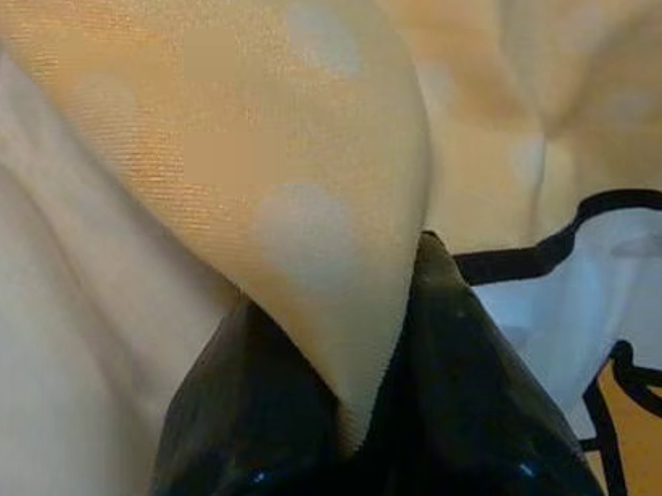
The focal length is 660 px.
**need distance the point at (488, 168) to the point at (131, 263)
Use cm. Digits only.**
6.1

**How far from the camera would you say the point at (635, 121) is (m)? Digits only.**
0.125

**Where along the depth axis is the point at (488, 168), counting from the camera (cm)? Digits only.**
11.1

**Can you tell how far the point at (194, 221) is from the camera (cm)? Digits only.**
6.1

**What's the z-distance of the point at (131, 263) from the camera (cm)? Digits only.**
8.6

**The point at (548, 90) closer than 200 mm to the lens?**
Yes.

